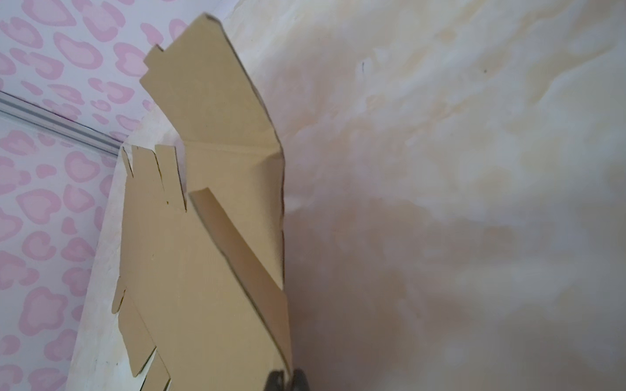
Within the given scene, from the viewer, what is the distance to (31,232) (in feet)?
1.86

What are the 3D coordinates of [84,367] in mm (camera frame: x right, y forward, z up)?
(-376, 432, -265)

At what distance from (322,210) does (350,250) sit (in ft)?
0.11

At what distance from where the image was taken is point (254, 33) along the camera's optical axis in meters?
0.33

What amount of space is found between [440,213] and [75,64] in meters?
0.65

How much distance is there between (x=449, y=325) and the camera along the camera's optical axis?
0.13 m

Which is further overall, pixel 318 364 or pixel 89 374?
pixel 89 374

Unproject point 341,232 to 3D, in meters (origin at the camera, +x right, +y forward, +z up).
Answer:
(0.016, 0.176, -0.021)

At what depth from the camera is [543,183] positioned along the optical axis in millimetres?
122

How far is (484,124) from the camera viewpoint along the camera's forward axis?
0.14 meters

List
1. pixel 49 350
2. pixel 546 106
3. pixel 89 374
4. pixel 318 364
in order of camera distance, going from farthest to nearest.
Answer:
1. pixel 49 350
2. pixel 89 374
3. pixel 318 364
4. pixel 546 106

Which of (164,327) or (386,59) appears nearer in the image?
(386,59)

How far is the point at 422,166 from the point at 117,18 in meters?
0.51

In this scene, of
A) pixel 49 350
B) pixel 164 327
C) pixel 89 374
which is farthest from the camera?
pixel 49 350

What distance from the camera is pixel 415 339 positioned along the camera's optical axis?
0.434 feet

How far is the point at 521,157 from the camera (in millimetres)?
129

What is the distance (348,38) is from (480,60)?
9.9cm

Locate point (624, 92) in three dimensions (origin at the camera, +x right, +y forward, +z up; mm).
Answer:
(106, 116, 33)

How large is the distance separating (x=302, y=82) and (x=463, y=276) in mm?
179

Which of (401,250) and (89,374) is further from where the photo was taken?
(89,374)

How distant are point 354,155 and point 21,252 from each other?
736 millimetres

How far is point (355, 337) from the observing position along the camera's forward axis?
0.15 meters

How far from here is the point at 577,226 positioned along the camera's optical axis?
0.11m
